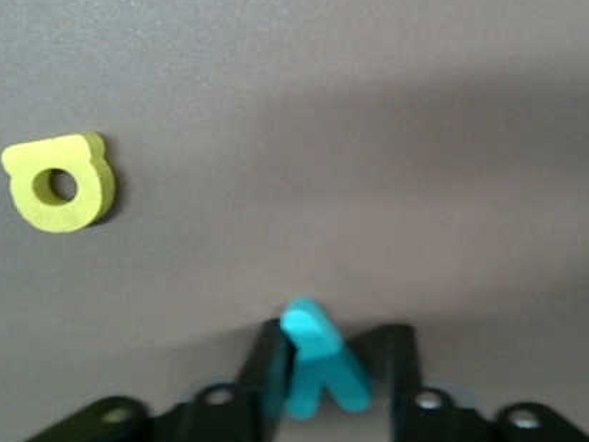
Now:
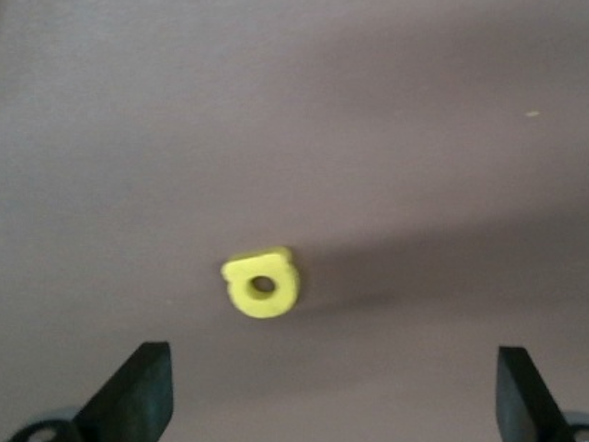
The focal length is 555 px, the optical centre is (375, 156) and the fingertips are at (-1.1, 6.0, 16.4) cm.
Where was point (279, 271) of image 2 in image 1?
[81, 162]
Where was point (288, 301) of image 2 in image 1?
[91, 210]
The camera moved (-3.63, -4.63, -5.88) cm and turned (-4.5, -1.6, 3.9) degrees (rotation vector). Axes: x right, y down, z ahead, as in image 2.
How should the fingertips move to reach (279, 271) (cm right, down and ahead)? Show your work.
Same point in image 1: (81, 162)
Lens distortion: small
Without the rotation = (81, 162) rotated by (4.5, 1.6, -3.9) degrees = (100, 138)
Shift in x = 100 - 279 = -179 px
Pixels from centre = 100 - 375 = -275 px
Depth = (focal length · move right - pixels from centre · move ahead) / shift = (555 · (-3.63) - (-275) · (-5.88)) / (-179) = (-2014.65 - 1617) / (-179) = -3631.65 / (-179) = 20.3 cm
Right of the camera = (x - centre x) · depth / focal length = (279 - 375) · 20.3 / 555 = -3.5 cm
Down from the camera = (y - centre y) · depth / focal length = (271 - 156) · 20.3 / 555 = 4.2 cm
From the fingertips = (right, down, depth) - fingertips = (-3.5, 4.2, 20.3) - (-1.1, 6.0, 16.4) = (-2.4, -1.8, 3.9) cm
Would the fingertips close on that exact spot? no
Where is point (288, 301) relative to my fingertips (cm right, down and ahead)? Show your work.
Same point in image 1: (91, 210)
Lens distortion: small
Without the rotation = (91, 210) rotated by (4.5, 1.6, -3.9) degrees = (115, 184)
Shift in x = 115 - 288 = -173 px
Pixels from centre = 115 - 375 = -260 px
Depth = (focal length · move right - pixels from centre · move ahead) / shift = (555 · (-3.63) - (-260) · (-5.88)) / (-173) = (-2014.65 - 1528.8) / (-173) = -3543.45 / (-173) = 20.5 cm
Right of the camera = (x - centre x) · depth / focal length = (288 - 375) · 20.5 / 555 = -3.2 cm
Down from the camera = (y - centre y) · depth / focal length = (301 - 156) · 20.5 / 555 = 5.4 cm
From the fingertips = (right, down, depth) - fingertips = (-3.2, 5.4, 20.5) - (-1.1, 6.0, 16.4) = (-2.1, -0.6, 4.1) cm
Would the fingertips close on that exact spot? no
